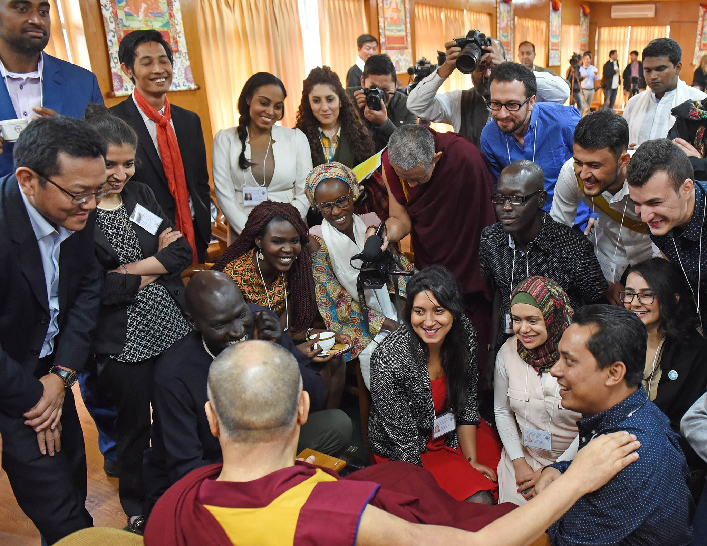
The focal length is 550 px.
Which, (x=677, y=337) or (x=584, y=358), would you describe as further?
(x=677, y=337)

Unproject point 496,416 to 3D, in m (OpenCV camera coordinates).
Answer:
(0.59, 0.59, 2.25)

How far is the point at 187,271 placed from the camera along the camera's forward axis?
2.85 metres

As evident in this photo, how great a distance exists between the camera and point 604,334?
1.52 metres

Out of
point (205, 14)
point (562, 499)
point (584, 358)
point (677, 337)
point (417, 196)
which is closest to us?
point (562, 499)

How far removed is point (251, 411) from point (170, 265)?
4.04 feet

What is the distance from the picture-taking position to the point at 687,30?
54.3 ft

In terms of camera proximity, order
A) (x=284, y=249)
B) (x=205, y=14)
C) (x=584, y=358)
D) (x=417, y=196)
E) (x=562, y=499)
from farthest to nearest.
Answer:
(x=205, y=14) → (x=417, y=196) → (x=284, y=249) → (x=584, y=358) → (x=562, y=499)

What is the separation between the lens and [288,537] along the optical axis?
1042mm

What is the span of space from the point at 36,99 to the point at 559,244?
2.38 m

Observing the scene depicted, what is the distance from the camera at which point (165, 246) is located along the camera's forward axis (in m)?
2.24

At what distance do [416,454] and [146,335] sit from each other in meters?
1.20

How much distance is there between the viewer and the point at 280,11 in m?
6.36

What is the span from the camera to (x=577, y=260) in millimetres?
2348

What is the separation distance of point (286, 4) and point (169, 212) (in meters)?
4.55

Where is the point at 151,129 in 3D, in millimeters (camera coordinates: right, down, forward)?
(-1057, -749, 2848)

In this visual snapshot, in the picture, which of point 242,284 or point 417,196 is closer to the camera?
point 242,284

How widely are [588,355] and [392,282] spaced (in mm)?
1315

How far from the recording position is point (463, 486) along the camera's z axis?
82.8 inches

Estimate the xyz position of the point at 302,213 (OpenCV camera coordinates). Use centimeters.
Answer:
(-28, -33, 302)

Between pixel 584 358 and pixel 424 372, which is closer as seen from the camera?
pixel 584 358

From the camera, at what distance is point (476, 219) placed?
2889mm

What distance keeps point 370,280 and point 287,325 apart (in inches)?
17.8
